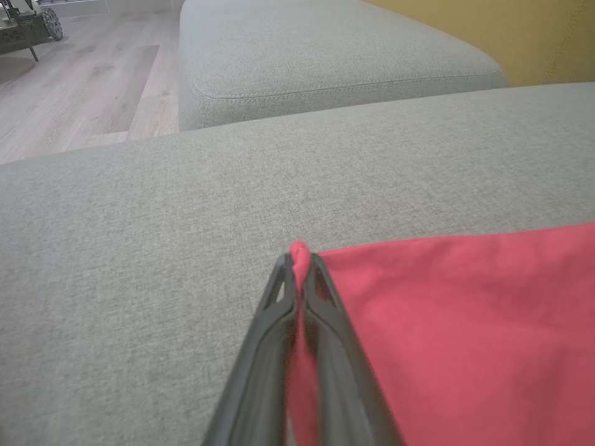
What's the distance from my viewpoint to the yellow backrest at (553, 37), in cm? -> Approximately 48.9 cm
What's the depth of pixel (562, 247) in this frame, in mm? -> Approximately 123 mm
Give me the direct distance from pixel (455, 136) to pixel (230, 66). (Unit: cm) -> Approximately 35.9 cm
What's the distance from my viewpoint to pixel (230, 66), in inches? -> Approximately 17.9 in
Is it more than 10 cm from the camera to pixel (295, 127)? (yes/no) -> Yes
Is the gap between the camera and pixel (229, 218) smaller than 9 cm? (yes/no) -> No
